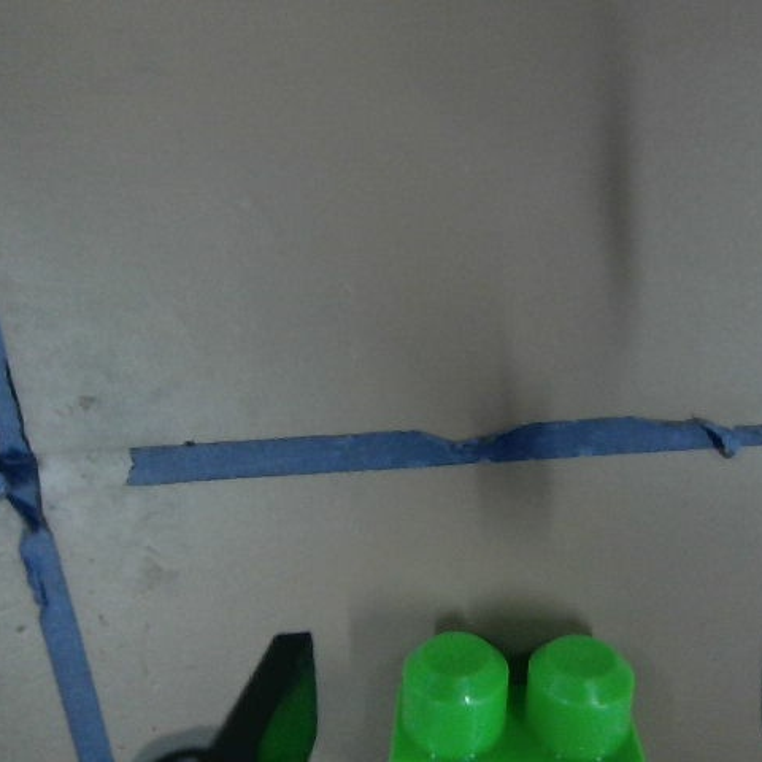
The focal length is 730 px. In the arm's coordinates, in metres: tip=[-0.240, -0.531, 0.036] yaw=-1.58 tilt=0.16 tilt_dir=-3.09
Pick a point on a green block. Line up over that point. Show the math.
Green block: at (462, 710)
Spot straight below the gripper: (525, 568)
Offset right in the image ≈ -0.017 m
Offset up in the image ≈ -0.022 m
Image right, in the arm's axes = (cos(yaw), sin(yaw)) = (cos(-1.58), sin(-1.58)) = (-0.009, -1.000)
Image up, in the arm's axes = (-sin(yaw), cos(yaw)) = (1.000, -0.009)
Move = offset right × image right + offset up × image up = -0.017 × (-0.009, -1.000) + (-0.022) × (1.000, -0.009) = (-0.022, 0.017) m
New position = tip + move = (-0.240, -0.531) + (-0.022, 0.017) = (-0.262, -0.514) m
Length of the move = √((-0.022)² + 0.017²) = 0.028 m
Lined up already (within 0.02 m)? 0.028 ≥ 0.02, so no
